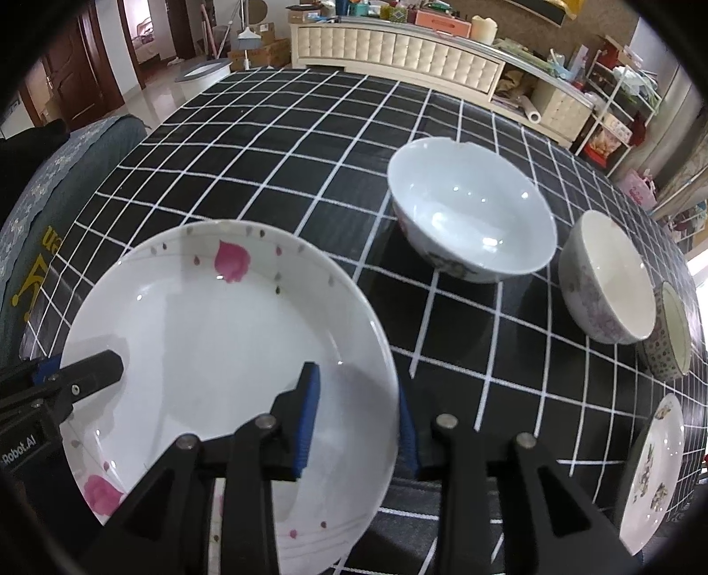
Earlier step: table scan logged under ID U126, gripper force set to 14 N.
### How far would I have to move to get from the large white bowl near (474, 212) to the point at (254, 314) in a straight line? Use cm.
15.9 cm

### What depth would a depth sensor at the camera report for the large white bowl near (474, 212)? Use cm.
17.4 cm

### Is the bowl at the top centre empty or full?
It is empty.

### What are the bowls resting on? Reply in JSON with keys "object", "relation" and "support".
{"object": "bowls", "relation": "on", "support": "black surface with a white grid"}

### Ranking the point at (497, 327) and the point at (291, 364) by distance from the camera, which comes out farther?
The point at (497, 327)

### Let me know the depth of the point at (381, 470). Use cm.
8.4 cm

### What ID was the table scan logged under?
The table scan was logged under ID U126.

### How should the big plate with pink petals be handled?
Grip it gently by the rim and keep it steady, since it looks breakable.

